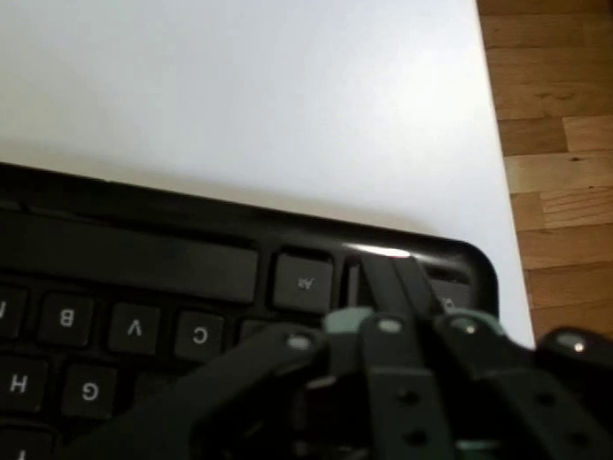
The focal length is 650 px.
Would the Alt key seen at (303, 282) be more than 44 centimeters from the camera in this shot?
A. Yes B. No
B.

Taking the spot at pixel (381, 335) as the reference, how far behind it is the spot at pixel (588, 234) in depth?
A. 95.7 centimeters B. 269.6 centimeters C. 452.5 centimeters D. 160.6 centimeters
A.

I need to know: is the spot at pixel (359, 210) nearer the camera than the spot at pixel (213, 343) is?
A. Yes B. No
B.

What is the distance between the camera and the keyboard seen at (35, 312)?
A. 18.2 centimeters B. 30.4 centimeters
A.

Is the spot at pixel (571, 448) nearer to the point the photo was taken from than the spot at pixel (496, 150)?
A. No B. Yes
B.

How far off is the spot at pixel (428, 66) from whoever took this picture?
A. 24.9 centimeters B. 46.1 centimeters
A.

